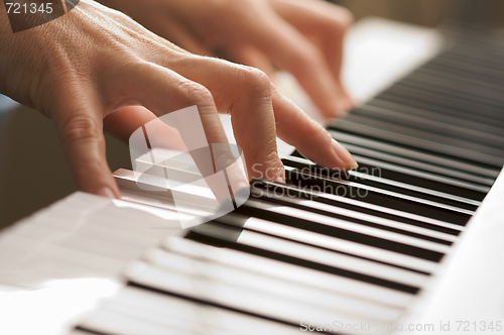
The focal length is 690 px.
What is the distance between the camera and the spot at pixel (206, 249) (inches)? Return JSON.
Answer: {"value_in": 9}
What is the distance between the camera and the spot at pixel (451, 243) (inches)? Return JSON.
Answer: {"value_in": 10}
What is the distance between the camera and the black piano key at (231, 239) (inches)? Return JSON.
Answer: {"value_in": 10}
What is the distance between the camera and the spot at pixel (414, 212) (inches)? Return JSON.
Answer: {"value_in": 11}
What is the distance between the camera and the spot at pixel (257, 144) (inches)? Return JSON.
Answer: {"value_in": 12}
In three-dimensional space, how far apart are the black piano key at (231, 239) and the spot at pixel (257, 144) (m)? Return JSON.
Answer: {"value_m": 0.06}
